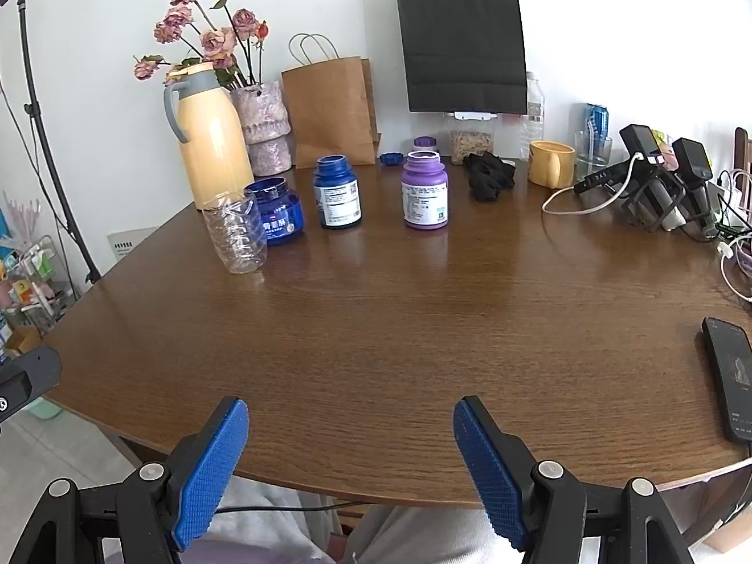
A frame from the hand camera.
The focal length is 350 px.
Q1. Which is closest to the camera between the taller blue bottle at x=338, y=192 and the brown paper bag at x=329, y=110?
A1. The taller blue bottle sits closer.

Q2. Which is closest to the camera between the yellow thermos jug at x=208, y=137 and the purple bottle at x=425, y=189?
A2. The purple bottle sits closer.

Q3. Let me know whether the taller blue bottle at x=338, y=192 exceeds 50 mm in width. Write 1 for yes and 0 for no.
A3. 1

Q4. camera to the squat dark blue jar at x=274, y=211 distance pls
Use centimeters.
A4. 45.4 cm from the camera.

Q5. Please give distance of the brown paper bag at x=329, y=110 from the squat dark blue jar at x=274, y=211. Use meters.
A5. Just about 0.427 m.

